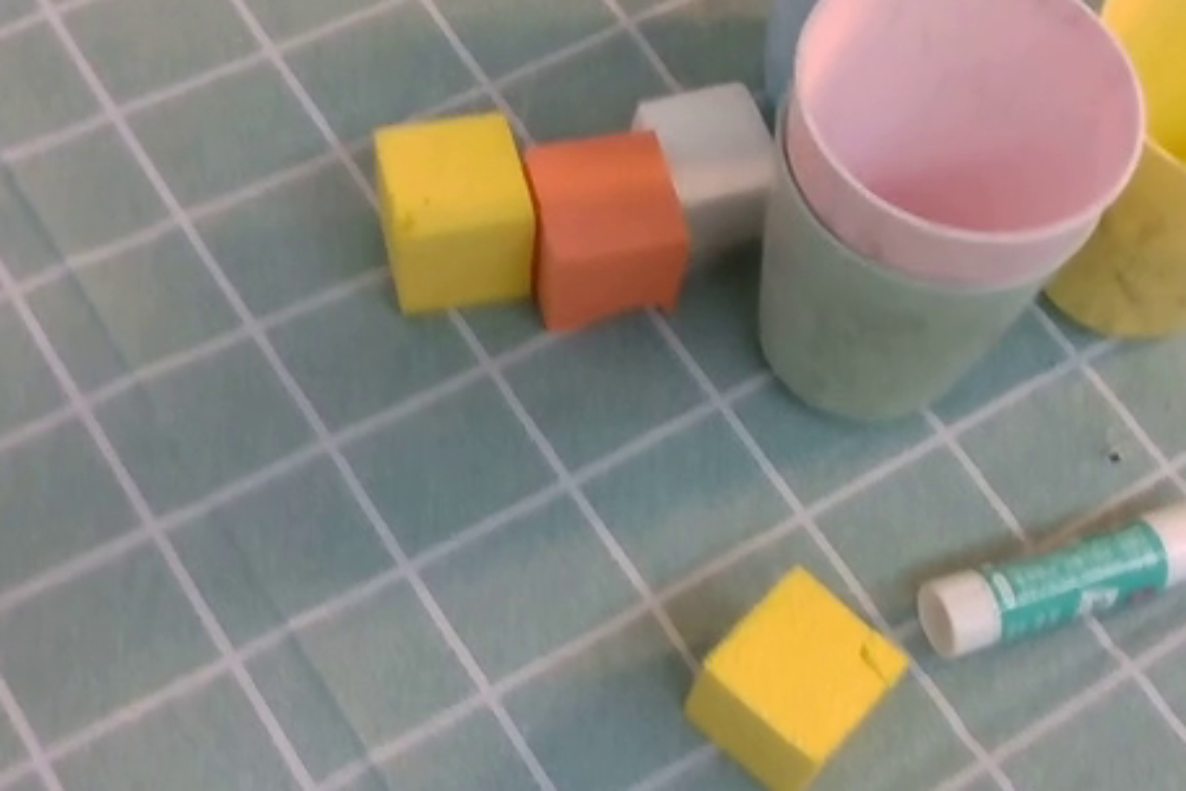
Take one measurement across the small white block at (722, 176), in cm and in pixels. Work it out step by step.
Real size: about 4.3 cm
Edges: (684, 91), (751, 238)
Size in pixels = sqrt((751 - 684)^2 + (238 - 91)^2) = 162 px
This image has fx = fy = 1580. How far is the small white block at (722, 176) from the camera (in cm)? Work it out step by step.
Distance from the camera = focal length * real size / size in pixels = 1580 * 4.3 / 162 = 41.9 cm
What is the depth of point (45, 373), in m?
0.410
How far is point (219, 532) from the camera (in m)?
0.398
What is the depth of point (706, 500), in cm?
41.8
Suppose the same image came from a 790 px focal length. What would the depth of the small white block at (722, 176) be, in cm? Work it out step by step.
Distance from the camera = focal length * real size / size in pixels = 790 * 4.3 / 162 = 21.0 cm
